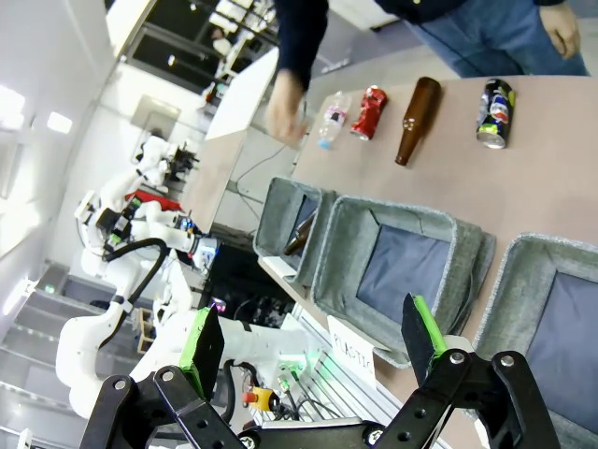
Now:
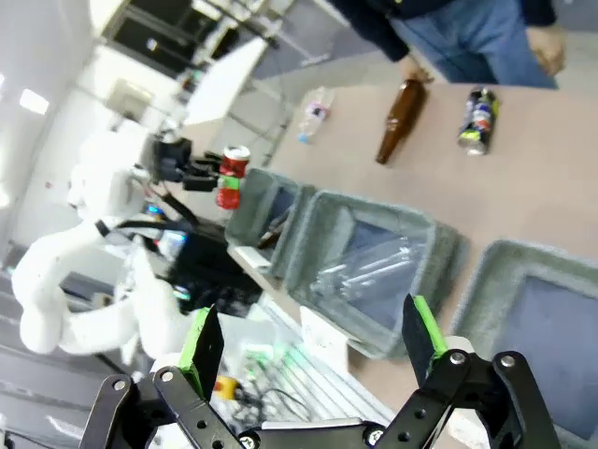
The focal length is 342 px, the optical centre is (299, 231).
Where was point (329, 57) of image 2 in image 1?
[348, 62]
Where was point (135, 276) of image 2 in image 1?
[172, 290]
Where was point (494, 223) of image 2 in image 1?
[519, 219]
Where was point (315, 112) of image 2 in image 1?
[333, 117]
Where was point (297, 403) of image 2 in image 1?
[332, 413]
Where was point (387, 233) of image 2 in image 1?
[411, 235]
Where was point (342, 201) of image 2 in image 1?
[364, 206]
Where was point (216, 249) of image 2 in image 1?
[248, 260]
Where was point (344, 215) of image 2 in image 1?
[367, 220]
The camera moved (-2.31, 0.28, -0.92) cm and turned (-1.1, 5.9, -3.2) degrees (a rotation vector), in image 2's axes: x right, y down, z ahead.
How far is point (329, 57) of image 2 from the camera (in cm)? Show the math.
Same point in image 1: (348, 62)
Lens distortion: too large to triangulate
Depth ≈ 299.6 cm
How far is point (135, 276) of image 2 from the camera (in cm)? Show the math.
Same point in image 1: (172, 290)
Lens distortion: too large to triangulate
Depth ≈ 213.9 cm
